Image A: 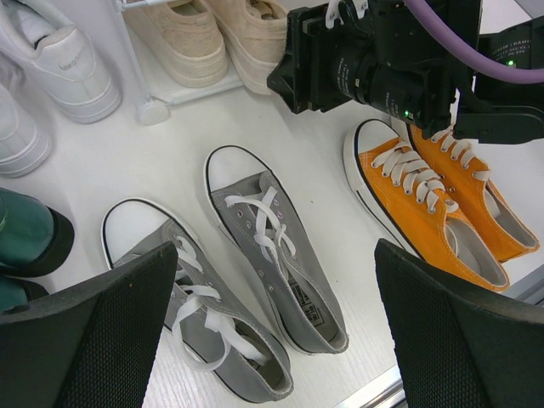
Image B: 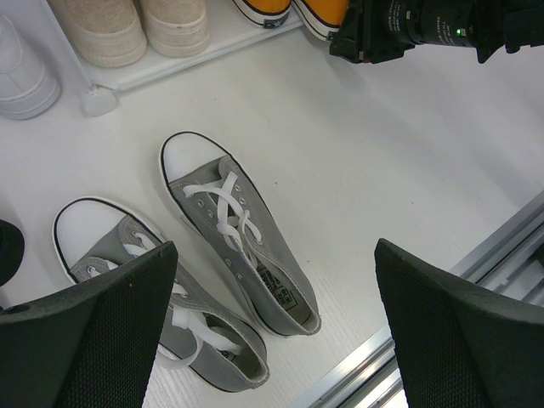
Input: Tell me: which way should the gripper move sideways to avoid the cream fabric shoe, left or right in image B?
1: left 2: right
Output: 2
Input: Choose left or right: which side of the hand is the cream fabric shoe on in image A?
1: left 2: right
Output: 1
